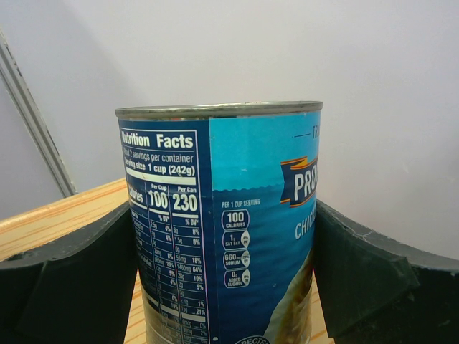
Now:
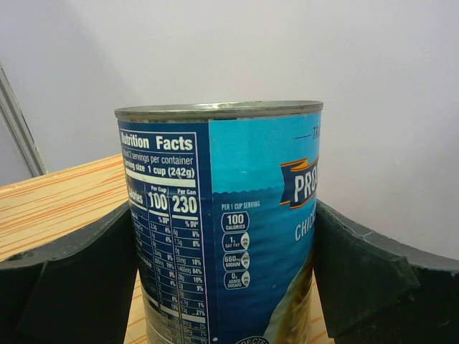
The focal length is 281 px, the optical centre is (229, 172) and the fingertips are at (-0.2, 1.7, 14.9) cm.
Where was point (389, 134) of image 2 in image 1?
[397, 141]
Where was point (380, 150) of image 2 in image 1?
[388, 157]
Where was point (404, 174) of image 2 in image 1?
[414, 180]
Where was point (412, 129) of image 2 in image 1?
[419, 136]
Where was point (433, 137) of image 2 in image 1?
[441, 144]
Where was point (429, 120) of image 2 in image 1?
[436, 128]
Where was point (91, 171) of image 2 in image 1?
[115, 190]
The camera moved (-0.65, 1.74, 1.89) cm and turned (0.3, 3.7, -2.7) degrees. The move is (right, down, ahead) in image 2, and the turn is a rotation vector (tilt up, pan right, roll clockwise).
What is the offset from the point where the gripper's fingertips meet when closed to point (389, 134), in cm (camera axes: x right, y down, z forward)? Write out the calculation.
Match in image 1: (397, 141)
Lens distortion: small
Without the rotation = (397, 141) rotated by (-0.3, -3.7, 2.7) degrees = (374, 151)
Disparity in y = 151 - 134 = 17 px
Pixels from centre = 151 - 172 = -21 px
Depth = (focal length * move down - pixels from centre * move ahead) / disparity = (281 * 1.74 - (-21) * 1.89) / 17 = (488.94 - (-39.69)) / 17 = 528.63 / 17 = 31.1 cm
Right of the camera: about 18.0 cm
Down from the camera: about -4.3 cm
Offset = (right, down, depth) - fingertips = (18.0, -4.3, 31.1) - (-0.2, 1.7, 14.9) = (18.2, -6.0, 16.2) cm
Between the fingers? no
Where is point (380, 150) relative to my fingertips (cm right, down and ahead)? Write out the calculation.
Match in image 1: (388, 157)
Lens distortion: small
Without the rotation = (388, 157) rotated by (-0.3, -3.7, 2.7) degrees = (365, 166)
Disparity in y = 166 - 150 = 16 px
Pixels from centre = 166 - 172 = -6 px
Depth = (focal length * move down - pixels from centre * move ahead) / disparity = (281 * 1.74 - (-6) * 1.89) / 16 = (488.94 - (-11.34)) / 16 = 500.28 / 16 = 31.3 cm
Right of the camera = (x - centre x) * depth / focal length = (380 - 229) * 31.3 / 281 = 16.8 cm
Down from the camera = (y - centre y) * depth / focal length = (150 - 172) * 31.3 / 281 = -2.5 cm
Offset = (right, down, depth) - fingertips = (16.8, -2.5, 31.3) - (-0.2, 1.7, 14.9) = (17.0, -4.2, 16.4) cm
Between the fingers? no
